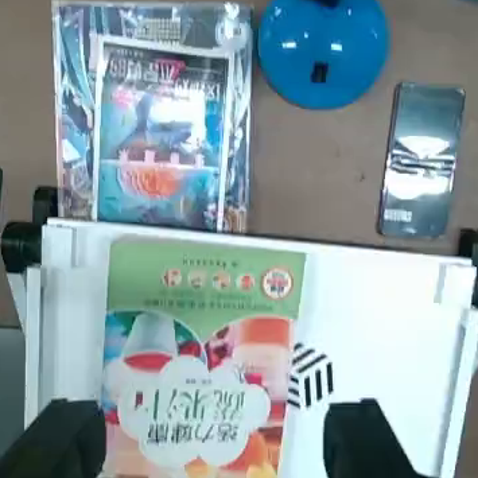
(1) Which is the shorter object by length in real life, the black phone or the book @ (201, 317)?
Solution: black phone
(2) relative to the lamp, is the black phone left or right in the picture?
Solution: right
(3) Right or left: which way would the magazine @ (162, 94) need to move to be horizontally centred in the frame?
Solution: right
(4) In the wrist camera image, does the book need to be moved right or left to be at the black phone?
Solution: right
